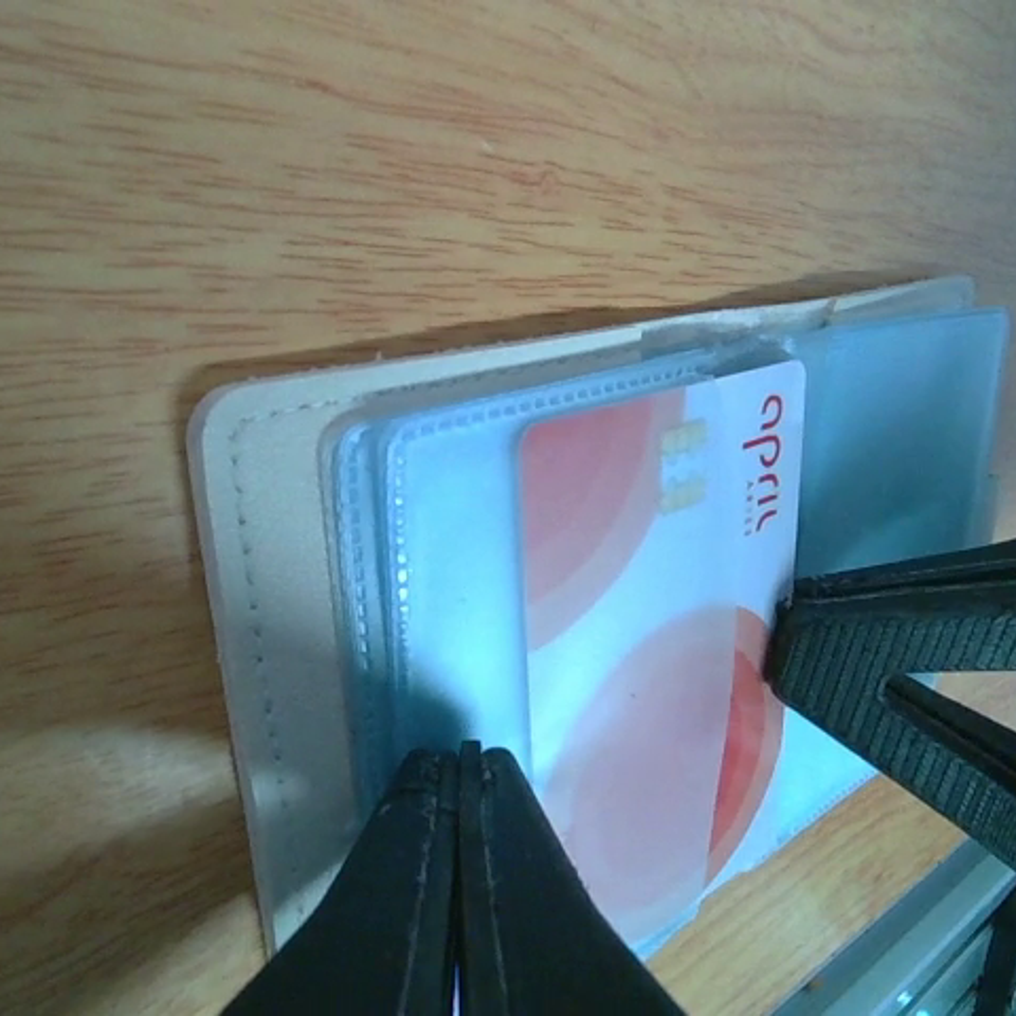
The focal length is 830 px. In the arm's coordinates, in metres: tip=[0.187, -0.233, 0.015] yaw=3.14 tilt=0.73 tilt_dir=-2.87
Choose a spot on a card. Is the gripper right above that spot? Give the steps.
Card: pixel (659, 498)
Spot straight below the gripper: (411, 761)
Error right in the picture ~ 0.032 m
Error up in the picture ~ 0.030 m
Picture right, in the arm's axes = (cos(yaw), sin(yaw)) = (cos(3.14), sin(3.14)) = (-1.000, 0.002)
Picture up, in the arm's axes = (-sin(yaw), cos(yaw)) = (-0.002, -1.000)
Move = error right * picture right + error up * picture up = 0.032 * (-1.000, 0.002) + 0.030 * (-0.002, -1.000) = (-0.032, -0.030) m
New position = tip + move = (0.187, -0.233) + (-0.032, -0.030) = (0.155, -0.263) m
Length of the move = sqrt((-0.032)**2 + (-0.030)**2) = 0.044 m
Lined up (within 0.02 m)? 0.044 >= 0.02, so no
